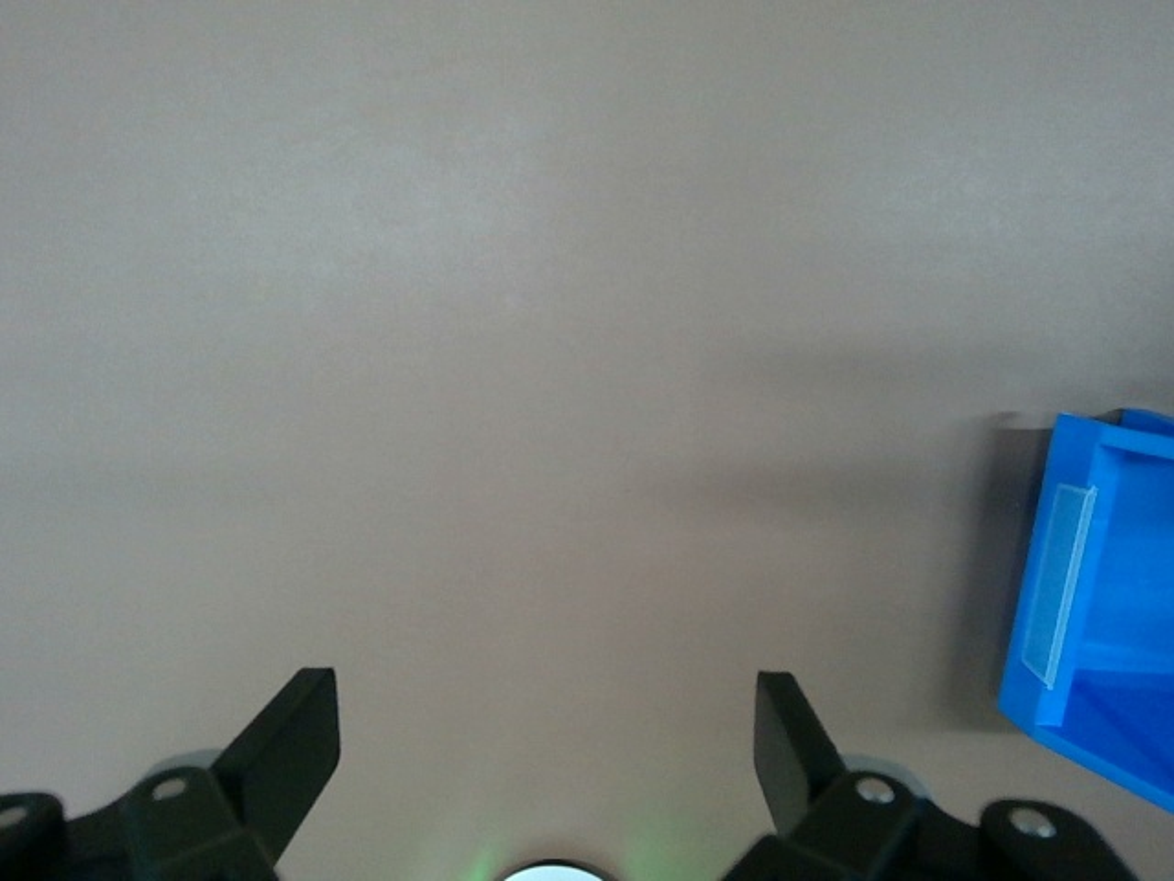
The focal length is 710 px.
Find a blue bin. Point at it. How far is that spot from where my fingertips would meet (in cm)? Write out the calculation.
Where the fingertips would meet: pixel (547, 717), depth ≈ 16.4 cm
Blue bin: pixel (1107, 601), depth ≈ 57.0 cm
Ahead = object depth − fingertip depth = 57.0 − 16.4 = 40.6 cm
Right of the fingertips ≈ 42.7 cm
Down from the fingertips ≈ 6.1 cm
Distance = √(ahead² + right² + down²) = √(40.6² + 42.7² + 6.1²) = 59.2 cm
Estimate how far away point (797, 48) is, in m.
0.497
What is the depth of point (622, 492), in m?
0.580
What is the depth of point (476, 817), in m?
0.661
